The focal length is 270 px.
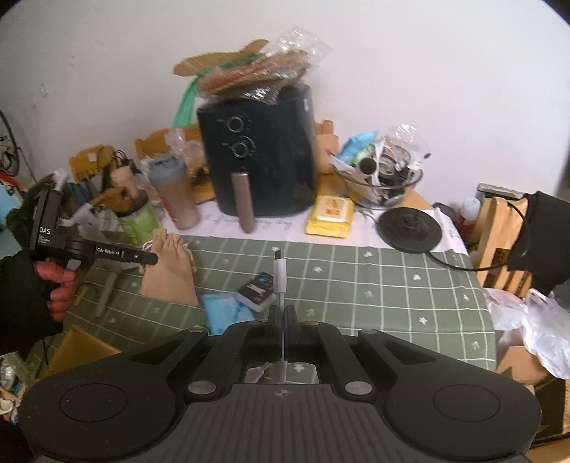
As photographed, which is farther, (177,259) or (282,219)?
(282,219)

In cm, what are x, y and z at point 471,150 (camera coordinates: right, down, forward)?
(63.4, -32.4, 68.2)

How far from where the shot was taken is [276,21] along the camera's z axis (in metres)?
0.591

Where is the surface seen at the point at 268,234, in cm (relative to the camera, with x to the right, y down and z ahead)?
(-3.0, -3.0, 60.3)

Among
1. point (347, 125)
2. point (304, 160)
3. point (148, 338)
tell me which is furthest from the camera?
point (347, 125)

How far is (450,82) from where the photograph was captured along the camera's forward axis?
0.566 metres

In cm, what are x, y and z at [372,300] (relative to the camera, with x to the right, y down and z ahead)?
(15.6, 9.1, 43.8)

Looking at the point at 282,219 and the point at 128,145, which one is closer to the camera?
the point at 282,219

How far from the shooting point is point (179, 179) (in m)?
0.551

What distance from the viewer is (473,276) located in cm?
43.5

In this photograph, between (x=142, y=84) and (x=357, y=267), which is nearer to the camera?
(x=357, y=267)

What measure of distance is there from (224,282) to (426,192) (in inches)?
29.88

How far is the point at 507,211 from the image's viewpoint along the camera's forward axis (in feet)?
1.248

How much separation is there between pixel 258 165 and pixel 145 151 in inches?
28.26

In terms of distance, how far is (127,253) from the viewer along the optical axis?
0.990 ft

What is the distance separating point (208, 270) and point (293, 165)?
0.285 m

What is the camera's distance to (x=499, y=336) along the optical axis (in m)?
0.407

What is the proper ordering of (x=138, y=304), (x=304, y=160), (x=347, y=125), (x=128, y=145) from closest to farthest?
(x=138, y=304) → (x=304, y=160) → (x=347, y=125) → (x=128, y=145)

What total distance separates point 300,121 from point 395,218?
0.983ft

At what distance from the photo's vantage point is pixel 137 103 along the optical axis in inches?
34.70

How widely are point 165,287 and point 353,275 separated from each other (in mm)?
328

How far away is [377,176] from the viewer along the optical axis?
20.32 inches
